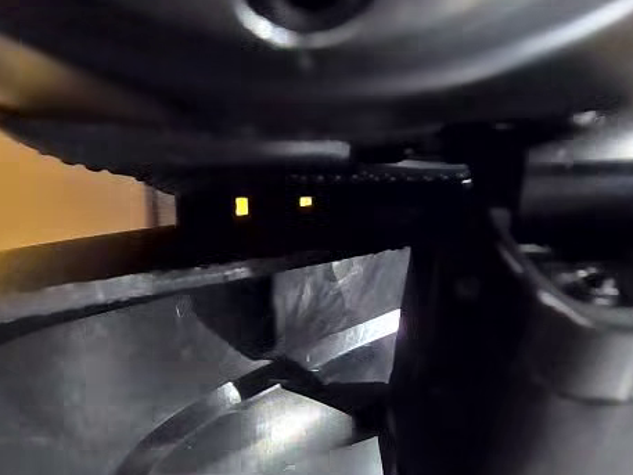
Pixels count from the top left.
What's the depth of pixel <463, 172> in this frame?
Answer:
7.0 cm
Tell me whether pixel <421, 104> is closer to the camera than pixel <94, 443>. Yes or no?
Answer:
yes
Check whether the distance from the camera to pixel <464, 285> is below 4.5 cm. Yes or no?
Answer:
no
